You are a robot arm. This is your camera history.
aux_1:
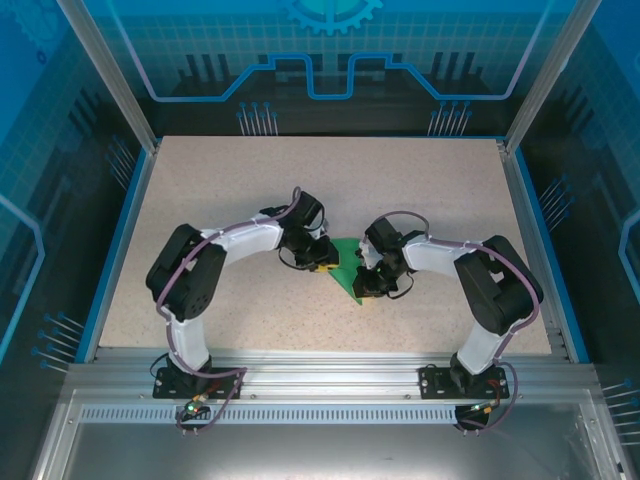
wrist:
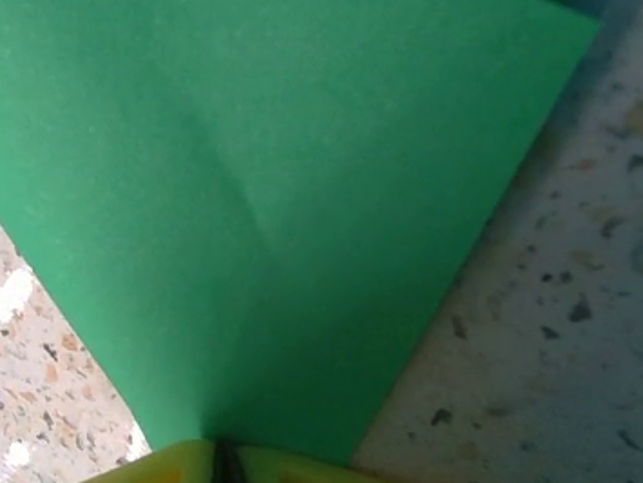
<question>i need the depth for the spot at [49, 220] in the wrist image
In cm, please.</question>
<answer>8.1</answer>
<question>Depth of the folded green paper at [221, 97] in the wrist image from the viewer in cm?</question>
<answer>6.4</answer>
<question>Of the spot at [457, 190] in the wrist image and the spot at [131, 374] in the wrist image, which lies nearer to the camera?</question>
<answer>spot at [457, 190] in the wrist image</answer>
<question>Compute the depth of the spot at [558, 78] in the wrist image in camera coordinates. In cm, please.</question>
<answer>5.5</answer>
